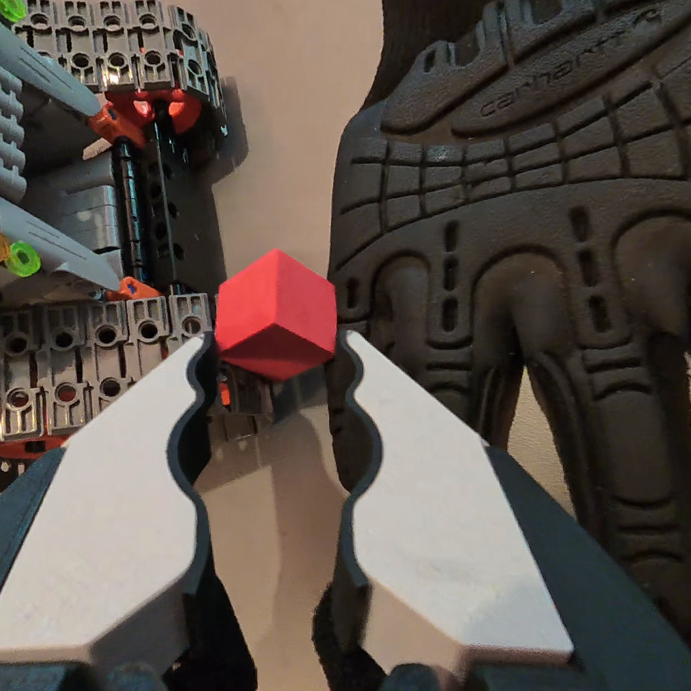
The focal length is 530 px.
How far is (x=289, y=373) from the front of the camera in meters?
0.158

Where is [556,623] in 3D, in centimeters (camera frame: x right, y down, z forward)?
(2.5, 3.5, 6.6)

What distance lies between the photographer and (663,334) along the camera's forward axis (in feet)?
0.416

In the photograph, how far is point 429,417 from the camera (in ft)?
0.337

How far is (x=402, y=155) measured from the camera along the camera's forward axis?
163mm

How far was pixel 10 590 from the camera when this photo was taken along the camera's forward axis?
0.199 ft

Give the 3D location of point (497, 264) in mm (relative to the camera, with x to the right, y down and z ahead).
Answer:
(37, -19, 142)

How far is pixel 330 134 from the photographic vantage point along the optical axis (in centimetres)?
20.3

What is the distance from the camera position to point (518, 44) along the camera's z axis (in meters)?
0.155

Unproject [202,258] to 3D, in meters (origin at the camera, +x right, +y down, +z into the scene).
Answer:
(-0.054, -0.031, 0.191)

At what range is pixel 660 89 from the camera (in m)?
0.136

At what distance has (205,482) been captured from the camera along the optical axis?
188 millimetres
